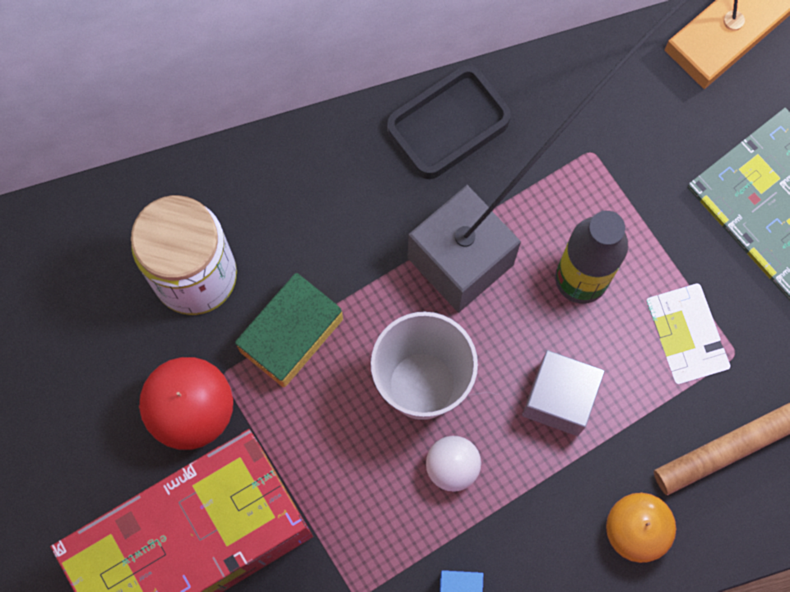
[request] What's the distance to the cup at (424, 364) from the camera position, in feet? Roughly is fine. Write numbers in words.
[reply] four feet
[request] Quick one: depth of the jar at (183, 255), in feet? Roughly is fine. Write numbers in words.
[reply] four feet
[request] What depth does the camera see the cube at (563, 393) at, in feet? Roughly is fine. Write numbers in words.
[reply] four feet
[request] Estimate the camera's range to the sponge at (290, 330). In feet, please. Roughly is fine. Write numbers in words.
[reply] four feet
[request] i need the depth for pixel (455, 155)
In feet, please. Roughly is fine. Write numbers in words.
[reply] four feet
[request] Is pixel (707, 584) in excess of 2 feet from the lens? Reply YES or NO.
[reply] YES
[request] Along the viewing direction, how far away is pixel (376, 358), in feet? Roughly is fine. Write numbers in words.
[reply] four feet
[request] Tell me how far into the scene pixel (80, 330) sits, measured from the camera. In feet, please. Roughly is fine. Write numbers in words.
[reply] four feet
